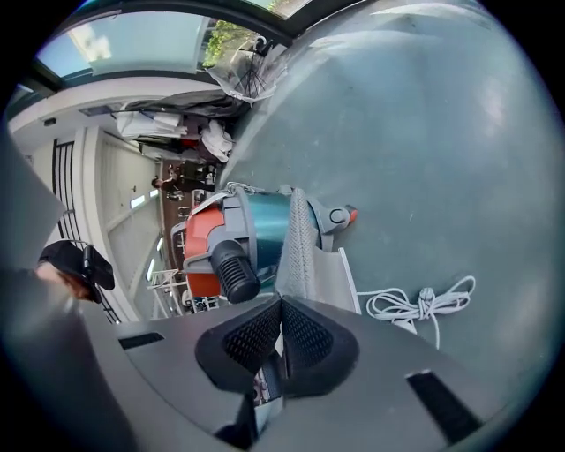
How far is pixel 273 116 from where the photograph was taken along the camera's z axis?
0.693 m

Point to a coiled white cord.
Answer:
[424, 305]

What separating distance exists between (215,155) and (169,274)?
3.378 metres

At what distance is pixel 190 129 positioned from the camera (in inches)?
45.28

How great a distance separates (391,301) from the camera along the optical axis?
0.948 ft

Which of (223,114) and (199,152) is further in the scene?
(199,152)

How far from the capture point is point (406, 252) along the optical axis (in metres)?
0.271

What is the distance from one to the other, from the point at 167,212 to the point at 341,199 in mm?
6748

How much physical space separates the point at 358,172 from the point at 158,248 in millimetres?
7014

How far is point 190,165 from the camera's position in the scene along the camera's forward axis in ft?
9.581

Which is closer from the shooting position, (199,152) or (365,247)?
(365,247)

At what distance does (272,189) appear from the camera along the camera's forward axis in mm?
740

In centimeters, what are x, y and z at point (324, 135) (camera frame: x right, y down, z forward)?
(15.9, -36.1, 43.7)

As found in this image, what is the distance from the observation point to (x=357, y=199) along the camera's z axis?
14.72 inches

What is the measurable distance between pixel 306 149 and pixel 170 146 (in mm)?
1991

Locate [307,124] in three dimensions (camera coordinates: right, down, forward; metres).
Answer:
(0.109, -0.461, 0.494)

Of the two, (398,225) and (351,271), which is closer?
(398,225)

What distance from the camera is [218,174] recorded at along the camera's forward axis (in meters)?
2.085
